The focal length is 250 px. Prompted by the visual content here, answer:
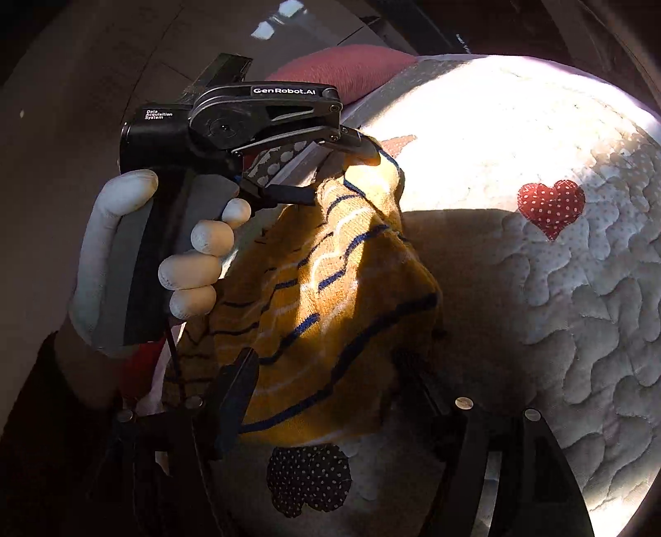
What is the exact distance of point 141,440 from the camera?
57mm

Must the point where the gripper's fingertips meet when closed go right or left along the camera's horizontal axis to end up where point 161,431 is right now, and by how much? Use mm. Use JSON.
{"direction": "left", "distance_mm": 56}

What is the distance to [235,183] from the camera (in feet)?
0.456

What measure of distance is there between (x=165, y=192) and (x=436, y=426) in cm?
16.2

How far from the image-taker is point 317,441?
0.124m

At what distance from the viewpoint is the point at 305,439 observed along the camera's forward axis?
0.128 meters

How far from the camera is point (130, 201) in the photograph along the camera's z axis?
0.298 feet

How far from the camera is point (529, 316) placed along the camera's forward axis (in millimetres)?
83

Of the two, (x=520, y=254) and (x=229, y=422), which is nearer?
(x=229, y=422)

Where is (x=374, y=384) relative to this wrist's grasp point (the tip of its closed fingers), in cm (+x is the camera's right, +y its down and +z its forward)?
(2.2, 1.1, -1.6)

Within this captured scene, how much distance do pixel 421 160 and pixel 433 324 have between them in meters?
0.158

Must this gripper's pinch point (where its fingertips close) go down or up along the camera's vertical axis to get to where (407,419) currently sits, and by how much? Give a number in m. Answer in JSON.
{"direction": "down", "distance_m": 0.025}

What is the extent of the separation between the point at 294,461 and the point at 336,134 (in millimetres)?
206

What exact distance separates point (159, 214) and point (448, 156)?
0.207 m

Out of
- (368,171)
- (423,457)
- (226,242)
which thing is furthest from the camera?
(368,171)

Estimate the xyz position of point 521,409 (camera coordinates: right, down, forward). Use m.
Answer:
(0.075, 0.048, 0.067)

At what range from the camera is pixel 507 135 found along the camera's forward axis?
0.421ft

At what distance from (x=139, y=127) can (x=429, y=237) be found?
17.7 cm

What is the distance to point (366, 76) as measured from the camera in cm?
43.5

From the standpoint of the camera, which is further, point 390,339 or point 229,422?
point 390,339

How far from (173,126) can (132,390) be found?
0.946 meters

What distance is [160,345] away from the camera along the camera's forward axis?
0.748 metres

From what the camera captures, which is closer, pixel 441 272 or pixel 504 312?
pixel 504 312

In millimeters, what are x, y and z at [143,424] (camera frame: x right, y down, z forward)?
(-65, 50, 63)

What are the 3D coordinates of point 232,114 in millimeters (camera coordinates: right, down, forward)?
(-47, -87, 101)

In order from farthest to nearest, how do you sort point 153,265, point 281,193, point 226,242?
point 281,193
point 226,242
point 153,265

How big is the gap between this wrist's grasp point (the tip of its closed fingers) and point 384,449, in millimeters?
57
